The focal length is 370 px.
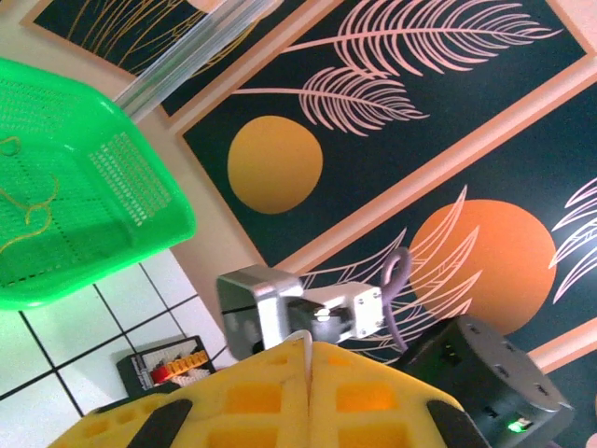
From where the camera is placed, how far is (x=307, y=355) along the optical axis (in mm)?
81

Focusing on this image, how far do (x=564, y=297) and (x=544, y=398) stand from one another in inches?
20.48

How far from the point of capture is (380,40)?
0.615 m

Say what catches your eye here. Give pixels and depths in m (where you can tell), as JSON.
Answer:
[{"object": "tan wire", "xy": [28, 208]}, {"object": "small black board", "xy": [168, 364], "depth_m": 0.448}]

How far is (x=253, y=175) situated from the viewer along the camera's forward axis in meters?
0.684

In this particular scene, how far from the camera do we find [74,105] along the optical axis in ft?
1.681

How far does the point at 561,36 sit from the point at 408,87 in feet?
0.753

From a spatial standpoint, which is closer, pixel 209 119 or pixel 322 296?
pixel 322 296

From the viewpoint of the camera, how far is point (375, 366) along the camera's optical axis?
0.077m

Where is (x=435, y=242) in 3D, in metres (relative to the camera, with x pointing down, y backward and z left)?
(0.027, -0.618, -0.232)

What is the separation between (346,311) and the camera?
6.10 inches

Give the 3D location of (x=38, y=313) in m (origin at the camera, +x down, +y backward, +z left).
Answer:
(0.089, -0.373, 0.264)

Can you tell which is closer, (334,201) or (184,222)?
(184,222)

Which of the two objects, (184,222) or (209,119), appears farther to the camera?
(209,119)

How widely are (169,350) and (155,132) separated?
1.429 feet

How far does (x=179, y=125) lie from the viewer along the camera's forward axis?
70.7 cm

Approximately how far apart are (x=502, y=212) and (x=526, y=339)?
0.211m

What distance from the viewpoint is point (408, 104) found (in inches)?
24.11
